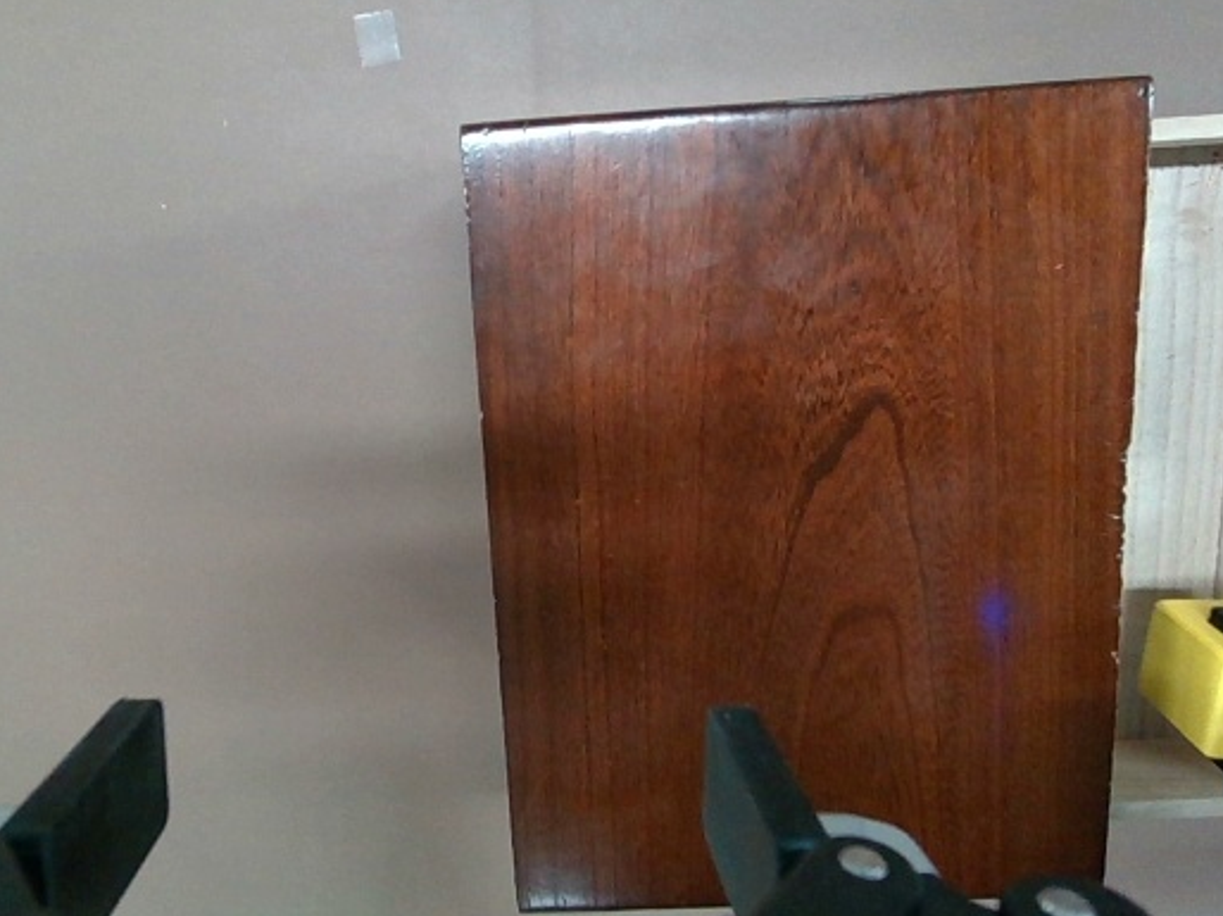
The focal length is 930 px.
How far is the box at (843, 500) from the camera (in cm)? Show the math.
Real span ≈ 25.3 cm
Endpoints: (491, 525), (1125, 481)
Apparent span = √((1125 − 491)² + (525 − 481)²) = 636 px
Distance from the camera = focal length × real span / apparent span = 930 × 25.3 / 636 = 37.0 cm
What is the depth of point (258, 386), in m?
0.59
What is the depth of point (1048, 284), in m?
0.35
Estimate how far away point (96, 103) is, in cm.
56.1
